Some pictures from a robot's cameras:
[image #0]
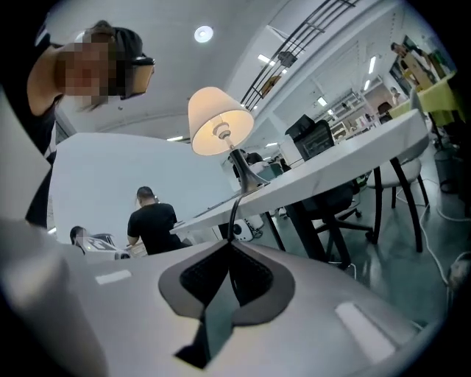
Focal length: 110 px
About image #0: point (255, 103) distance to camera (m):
3.1
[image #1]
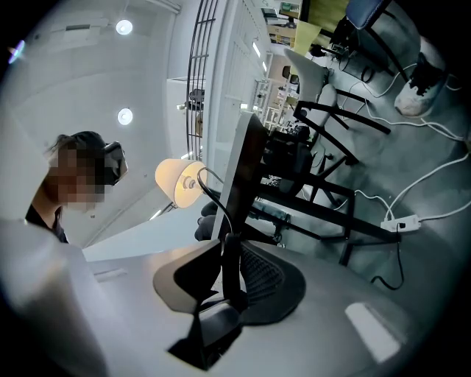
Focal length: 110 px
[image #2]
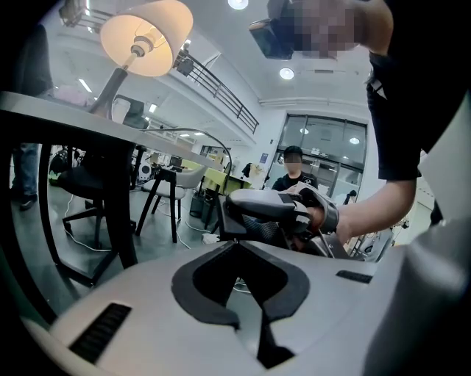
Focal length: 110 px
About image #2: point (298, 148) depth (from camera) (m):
1.0
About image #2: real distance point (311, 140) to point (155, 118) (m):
5.5
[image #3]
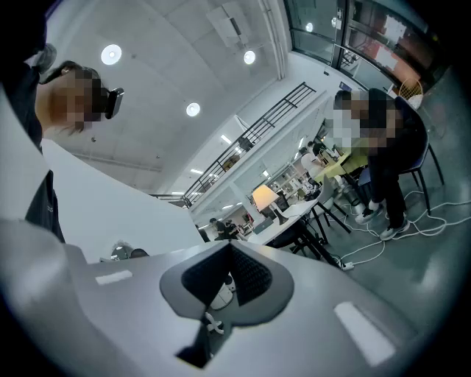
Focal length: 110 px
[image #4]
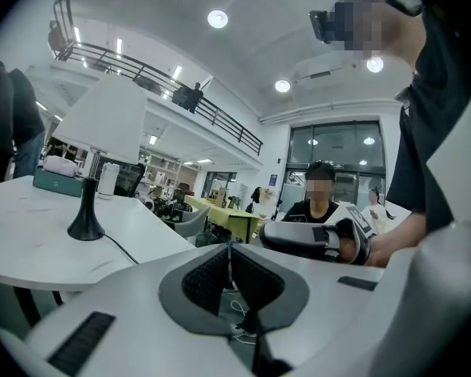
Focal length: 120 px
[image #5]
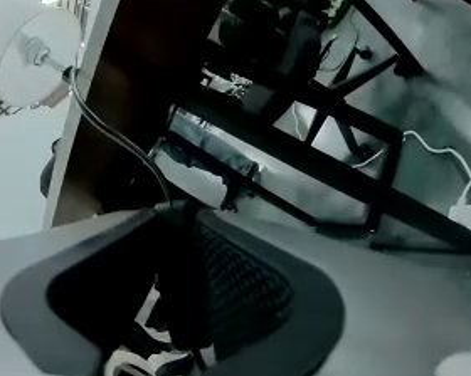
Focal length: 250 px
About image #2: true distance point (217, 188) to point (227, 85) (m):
4.0
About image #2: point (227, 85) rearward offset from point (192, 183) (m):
2.1
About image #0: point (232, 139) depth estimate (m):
0.4
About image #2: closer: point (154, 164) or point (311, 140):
point (154, 164)
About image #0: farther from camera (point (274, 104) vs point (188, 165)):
point (274, 104)
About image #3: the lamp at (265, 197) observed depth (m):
0.8
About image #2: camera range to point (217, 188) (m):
1.3
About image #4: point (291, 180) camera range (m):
4.3
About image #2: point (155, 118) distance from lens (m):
2.7
